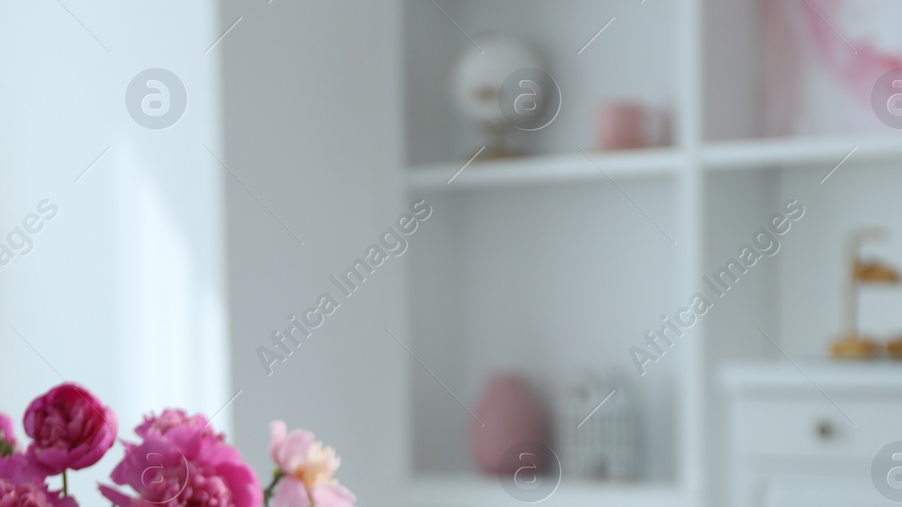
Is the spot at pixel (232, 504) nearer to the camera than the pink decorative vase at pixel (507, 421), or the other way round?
spot at pixel (232, 504)

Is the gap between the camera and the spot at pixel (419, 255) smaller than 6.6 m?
Yes.

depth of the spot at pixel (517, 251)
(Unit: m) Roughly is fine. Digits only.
4.4

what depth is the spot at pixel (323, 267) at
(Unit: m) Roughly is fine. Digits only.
4.3

